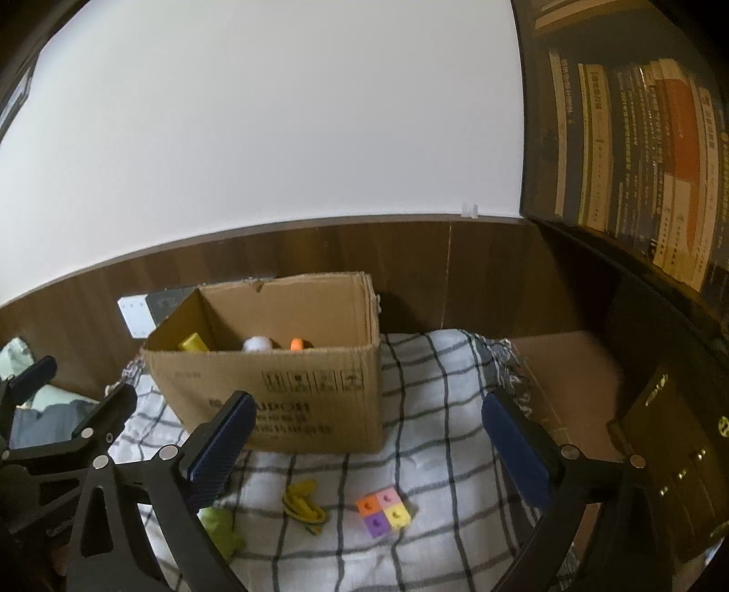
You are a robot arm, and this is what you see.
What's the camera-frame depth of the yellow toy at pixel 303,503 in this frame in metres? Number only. 0.222
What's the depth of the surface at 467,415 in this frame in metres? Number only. 0.310
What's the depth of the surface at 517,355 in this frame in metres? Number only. 0.415
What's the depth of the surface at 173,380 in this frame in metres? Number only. 0.217
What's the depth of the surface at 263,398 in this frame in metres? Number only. 0.226
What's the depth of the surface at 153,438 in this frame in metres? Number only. 0.269
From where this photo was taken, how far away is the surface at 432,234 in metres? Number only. 0.360
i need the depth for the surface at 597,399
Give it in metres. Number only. 0.311
